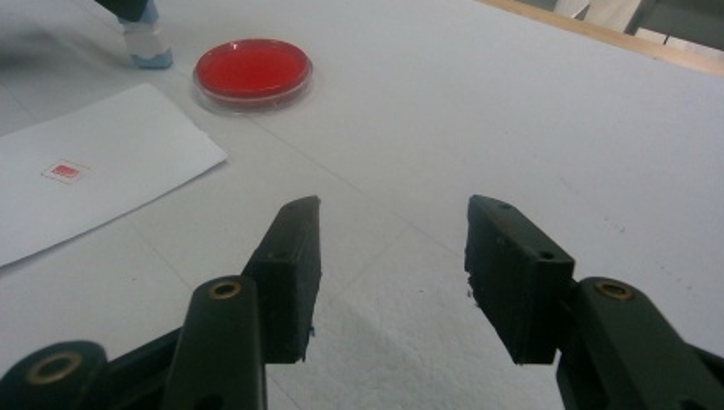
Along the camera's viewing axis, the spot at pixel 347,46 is 30.6 centimetres out.
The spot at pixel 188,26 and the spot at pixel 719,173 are 40.1 centimetres apart.
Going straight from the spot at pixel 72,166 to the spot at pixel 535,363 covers 23.3 centimetres.
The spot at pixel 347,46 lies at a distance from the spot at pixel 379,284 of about 22.2 centimetres.
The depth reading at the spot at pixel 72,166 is 19.8 centimetres.
